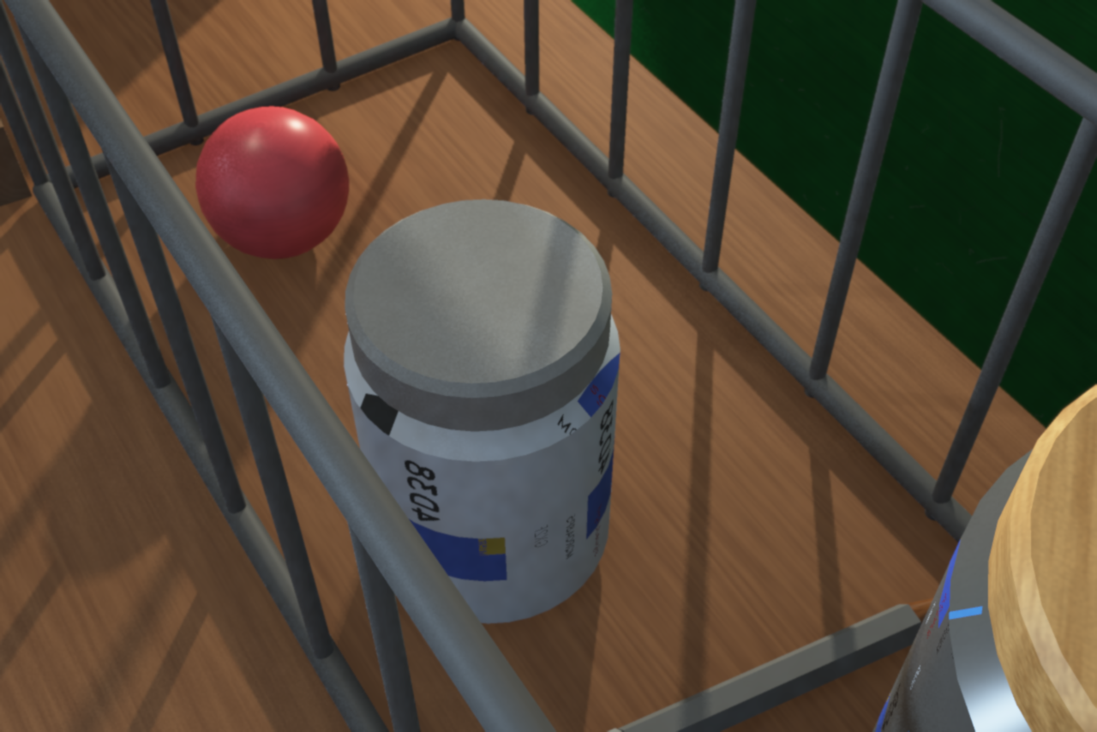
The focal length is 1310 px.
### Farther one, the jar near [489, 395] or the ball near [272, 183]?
The ball

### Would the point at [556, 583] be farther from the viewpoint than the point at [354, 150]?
No

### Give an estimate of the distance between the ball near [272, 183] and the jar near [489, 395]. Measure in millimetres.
147 millimetres

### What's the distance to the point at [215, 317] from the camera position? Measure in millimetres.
207 millimetres

